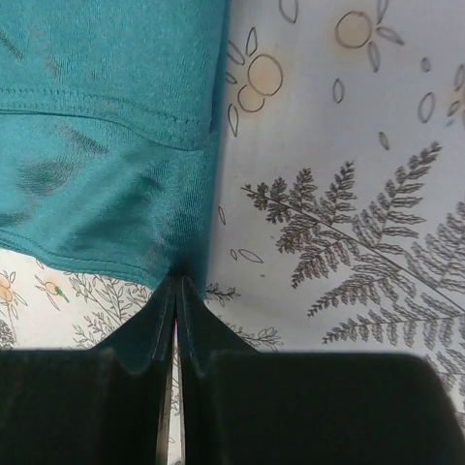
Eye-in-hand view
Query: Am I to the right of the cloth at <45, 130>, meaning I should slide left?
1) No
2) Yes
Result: 2) Yes
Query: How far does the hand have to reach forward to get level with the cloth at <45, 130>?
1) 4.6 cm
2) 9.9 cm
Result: 1) 4.6 cm
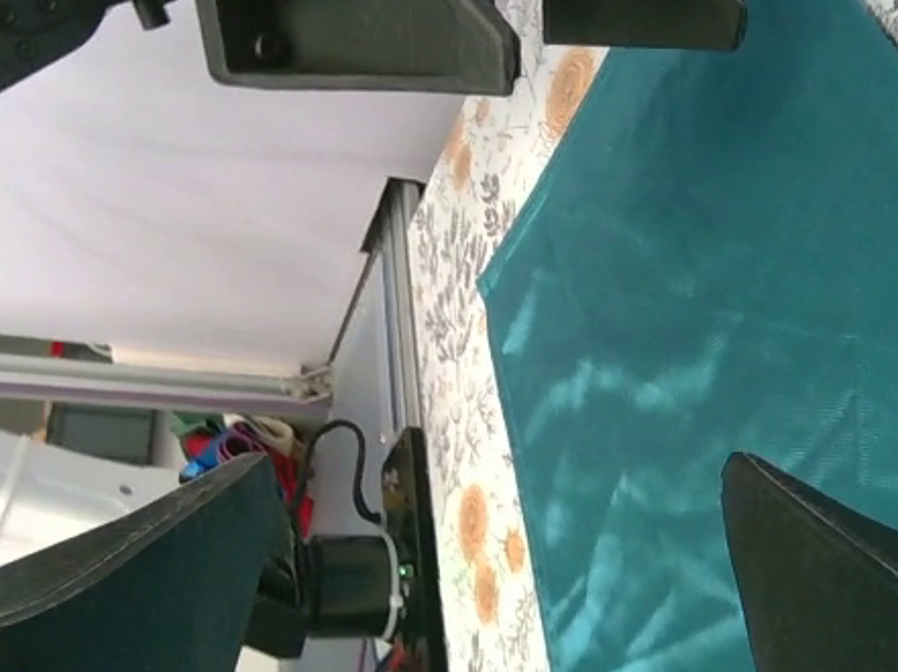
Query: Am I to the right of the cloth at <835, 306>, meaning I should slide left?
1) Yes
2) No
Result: 2) No
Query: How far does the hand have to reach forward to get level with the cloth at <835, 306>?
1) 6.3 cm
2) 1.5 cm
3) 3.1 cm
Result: 1) 6.3 cm
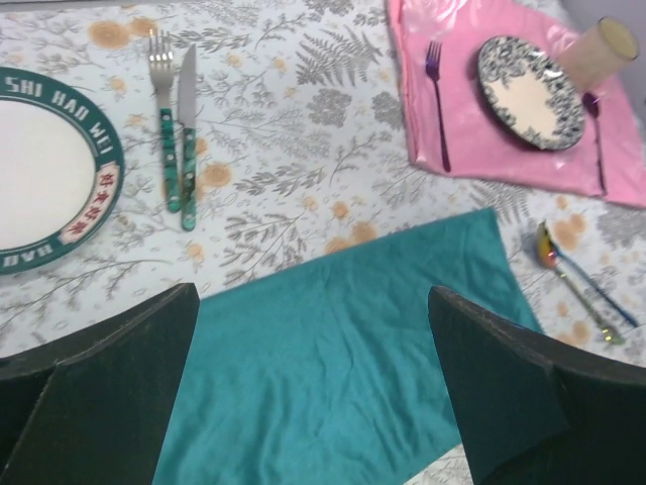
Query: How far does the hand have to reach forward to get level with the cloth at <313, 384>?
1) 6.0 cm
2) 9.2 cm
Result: 1) 6.0 cm
